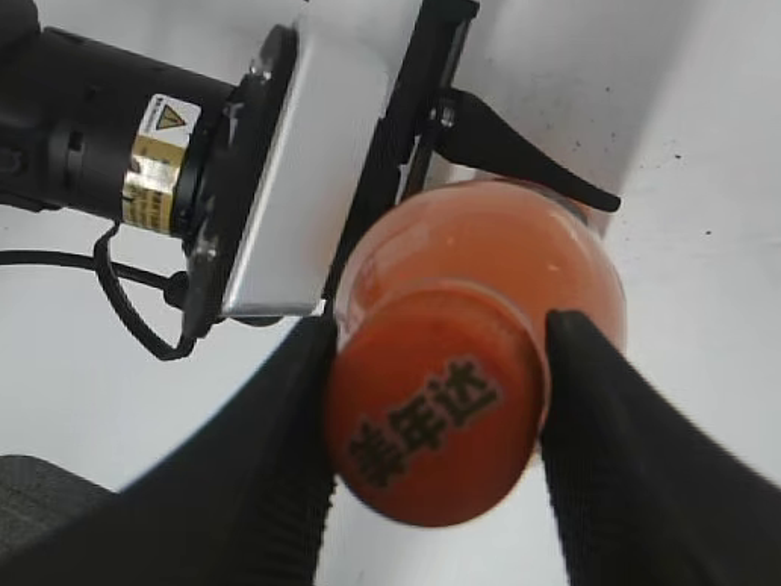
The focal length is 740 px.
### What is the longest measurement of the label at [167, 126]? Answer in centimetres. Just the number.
4.3

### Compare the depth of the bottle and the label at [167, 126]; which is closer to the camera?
bottle

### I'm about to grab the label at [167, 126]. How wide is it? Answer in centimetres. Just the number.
1.4

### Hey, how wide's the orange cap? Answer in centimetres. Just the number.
2.7

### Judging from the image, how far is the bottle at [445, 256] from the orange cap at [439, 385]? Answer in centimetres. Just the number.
3.4

